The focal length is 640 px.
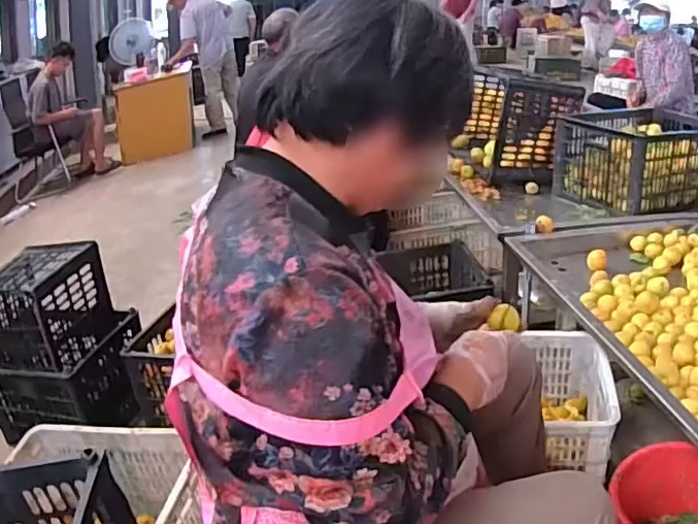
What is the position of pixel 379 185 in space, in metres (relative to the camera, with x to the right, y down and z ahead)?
(0.030, -0.083, 0.700)

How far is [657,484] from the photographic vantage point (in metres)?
1.035

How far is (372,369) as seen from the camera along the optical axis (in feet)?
1.967

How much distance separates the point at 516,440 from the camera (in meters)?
1.016

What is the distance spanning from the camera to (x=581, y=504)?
2.225 feet

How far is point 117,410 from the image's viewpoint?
1.720 m

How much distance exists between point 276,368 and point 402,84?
0.993 feet

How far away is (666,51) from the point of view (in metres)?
3.044

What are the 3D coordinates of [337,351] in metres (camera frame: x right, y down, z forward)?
(-0.011, 0.079, 0.570)

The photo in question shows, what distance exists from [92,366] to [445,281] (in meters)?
1.063

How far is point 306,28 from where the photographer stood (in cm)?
66.6

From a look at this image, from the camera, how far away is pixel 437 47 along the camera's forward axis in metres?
0.640

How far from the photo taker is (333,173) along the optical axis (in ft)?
2.248

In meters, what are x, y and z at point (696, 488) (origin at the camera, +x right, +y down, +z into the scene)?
(0.655, 0.424, 1.021)
